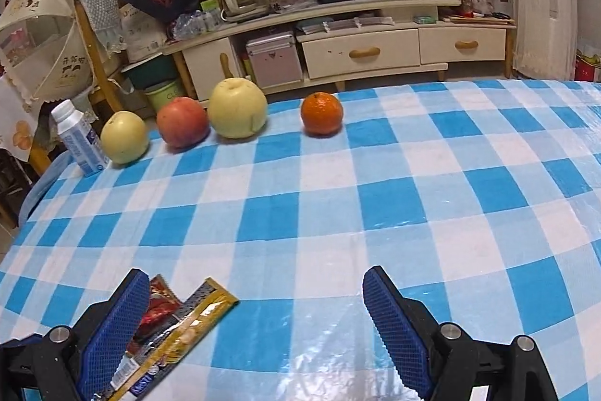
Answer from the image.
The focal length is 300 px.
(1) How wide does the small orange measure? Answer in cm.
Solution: about 5.0 centimeters
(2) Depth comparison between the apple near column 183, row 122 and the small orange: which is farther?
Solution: the apple
